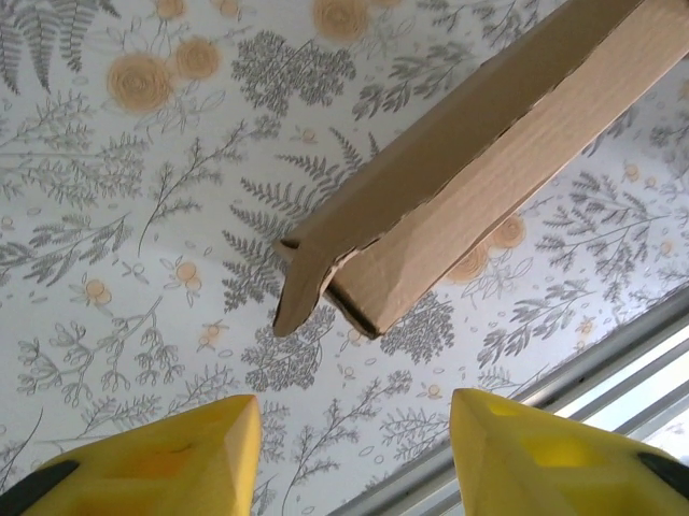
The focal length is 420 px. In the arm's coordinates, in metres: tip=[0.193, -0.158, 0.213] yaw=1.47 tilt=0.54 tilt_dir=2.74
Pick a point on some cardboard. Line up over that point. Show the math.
Cardboard: at (438, 188)
Going straight down, the gripper lands at: (303, 328)
Gap right in the image ≈ 0.031 m
Gap up in the image ≈ 0.057 m
Image right, in the arm's axes = (cos(yaw), sin(yaw)) = (cos(1.47), sin(1.47)) = (0.101, 0.995)
Image up, in the arm's axes = (-sin(yaw), cos(yaw)) = (-0.995, 0.101)
Move = gap right × image right + gap up × image up = 0.031 × (0.101, 0.995) + 0.057 × (-0.995, 0.101) = (-0.054, 0.037) m
Target = tip + move = (0.193, -0.158) + (-0.054, 0.037) = (0.139, -0.121) m
Distance to move = √((-0.054)² + 0.037²) = 0.065 m
Lined up to begin with (within 0.02 m)? 0.065 ≥ 0.02, so no
